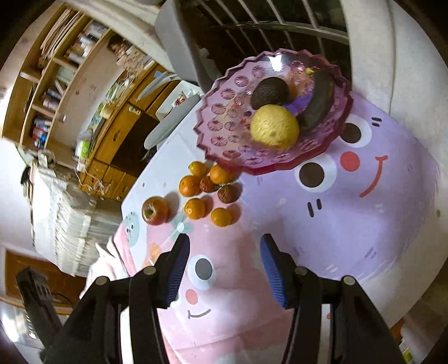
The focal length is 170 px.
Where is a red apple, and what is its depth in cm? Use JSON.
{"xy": [154, 210], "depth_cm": 34.2}
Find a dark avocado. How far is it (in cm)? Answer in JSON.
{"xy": [269, 92], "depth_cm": 25.5}
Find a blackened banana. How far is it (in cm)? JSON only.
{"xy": [319, 99], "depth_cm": 19.3}
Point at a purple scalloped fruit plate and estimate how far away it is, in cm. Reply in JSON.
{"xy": [218, 140], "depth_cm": 29.2}
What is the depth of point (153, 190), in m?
0.45
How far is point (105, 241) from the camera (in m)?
1.42
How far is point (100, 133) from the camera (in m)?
0.97
